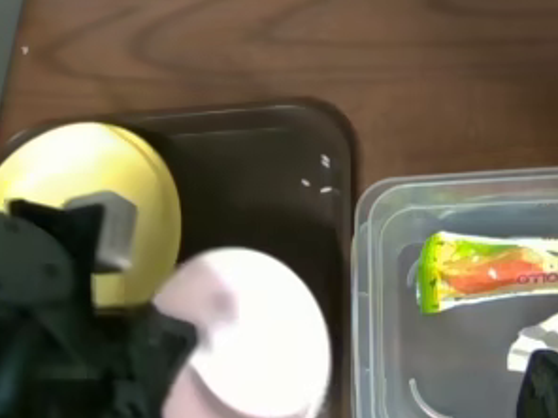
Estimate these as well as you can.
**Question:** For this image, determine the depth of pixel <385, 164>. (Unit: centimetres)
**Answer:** 42.1

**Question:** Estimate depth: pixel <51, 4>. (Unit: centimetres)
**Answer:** 54.1

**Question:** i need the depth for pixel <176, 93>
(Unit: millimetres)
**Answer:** 479

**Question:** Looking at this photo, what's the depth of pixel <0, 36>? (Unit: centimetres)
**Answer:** 52.1

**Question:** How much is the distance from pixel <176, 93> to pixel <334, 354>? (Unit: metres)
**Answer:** 0.233

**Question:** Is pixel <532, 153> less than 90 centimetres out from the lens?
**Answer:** yes

